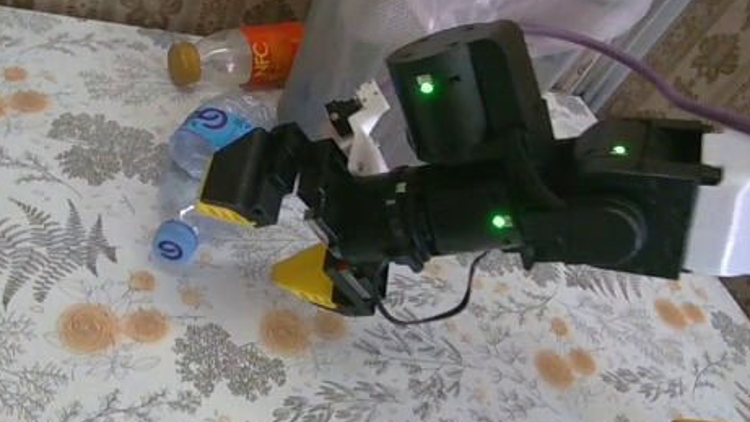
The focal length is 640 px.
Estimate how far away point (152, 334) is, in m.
0.46
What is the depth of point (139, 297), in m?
0.48
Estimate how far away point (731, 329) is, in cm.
72.7
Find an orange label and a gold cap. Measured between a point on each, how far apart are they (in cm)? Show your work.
Orange label: at (275, 41), depth ≈ 67.2 cm
Gold cap: at (184, 61), depth ≈ 62.6 cm
Offset across the image ≈ 9.3 cm
Depth offset = 67.2 - 62.6 = 4.6 cm
Straight-line distance = sqrt(offset across the image^2 + depth offset^2) = sqrt(9.3^2 + 4.6^2) = 10.4 cm
